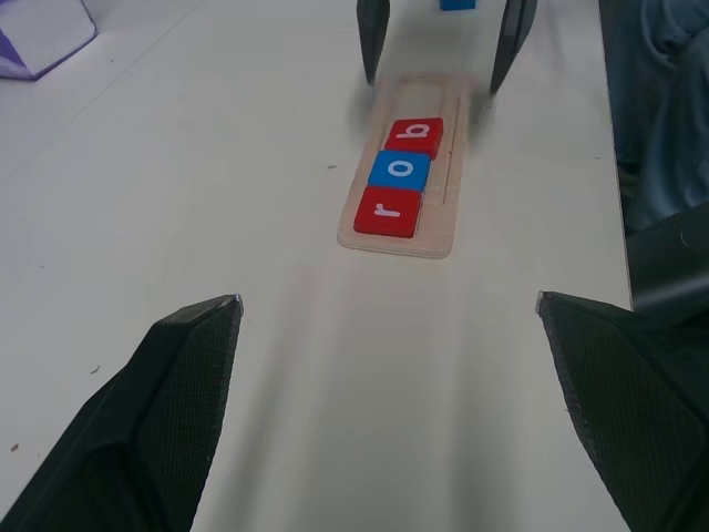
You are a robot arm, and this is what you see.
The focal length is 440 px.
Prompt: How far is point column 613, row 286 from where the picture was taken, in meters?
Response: approx. 0.212m

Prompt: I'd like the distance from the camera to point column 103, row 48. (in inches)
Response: approx. 18.8in

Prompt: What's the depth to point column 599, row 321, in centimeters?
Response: approx. 7.9cm

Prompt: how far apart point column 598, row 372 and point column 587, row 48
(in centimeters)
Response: approx. 36.1cm

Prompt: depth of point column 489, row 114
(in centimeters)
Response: approx. 30.4cm

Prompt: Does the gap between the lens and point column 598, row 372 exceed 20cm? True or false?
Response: false

